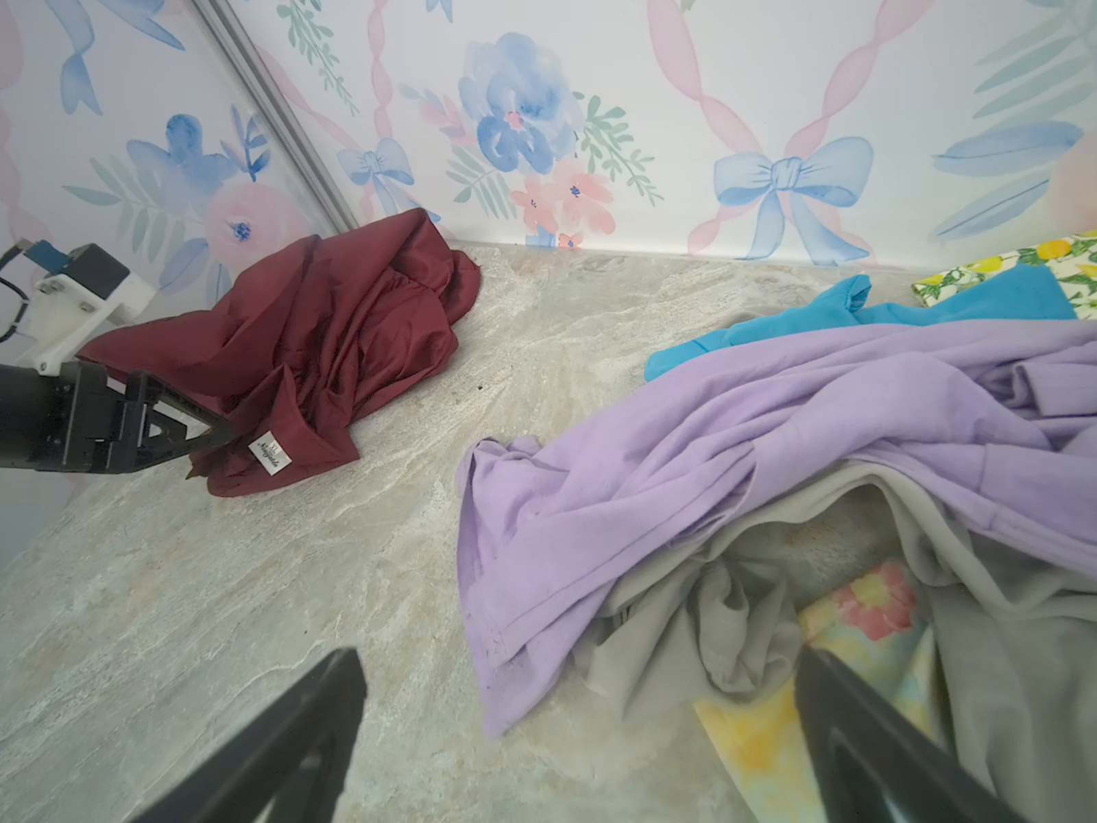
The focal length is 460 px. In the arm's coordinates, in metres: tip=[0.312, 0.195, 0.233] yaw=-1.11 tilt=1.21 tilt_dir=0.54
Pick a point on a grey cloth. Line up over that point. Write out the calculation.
Grey cloth: at (1082, 670)
Spot straight below the gripper: (661, 787)
Gap right in the picture ≈ 0.194 m
Gap up in the picture ≈ 0.030 m
Picture right, in the arm's axes = (cos(yaw), sin(yaw)) = (cos(-1.11), sin(-1.11)) = (0.445, -0.896)
Picture up, in the arm's axes = (-sin(yaw), cos(yaw)) = (0.896, 0.445)
Move = gap right × picture right + gap up × picture up = 0.194 × (0.445, -0.896) + 0.030 × (0.896, 0.445) = (0.113, -0.160) m
New position = tip + move = (0.312, 0.195) + (0.113, -0.160) = (0.425, 0.035) m
Distance to move = √(0.113² + (-0.160)²) = 0.196 m
Lined up to begin with (within 0.02 m)? 0.196 ≥ 0.02, so no
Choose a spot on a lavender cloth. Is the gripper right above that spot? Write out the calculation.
Lavender cloth: at (1087, 438)
Spot straight below the gripper: (661, 787)
Gap right in the picture ≈ 0.209 m
Gap up in the picture ≈ 0.100 m
Picture right, in the arm's axes = (cos(yaw), sin(yaw)) = (cos(-1.11), sin(-1.11)) = (0.445, -0.896)
Picture up, in the arm's axes = (-sin(yaw), cos(yaw)) = (0.896, 0.445)
Move = gap right × picture right + gap up × picture up = 0.209 × (0.445, -0.896) + 0.100 × (0.896, 0.445) = (0.183, -0.143) m
New position = tip + move = (0.312, 0.195) + (0.183, -0.143) = (0.495, 0.052) m
Distance to move = √(0.183² + (-0.143)²) = 0.232 m
Lined up (within 0.02 m)? 0.232 ≥ 0.02, so no
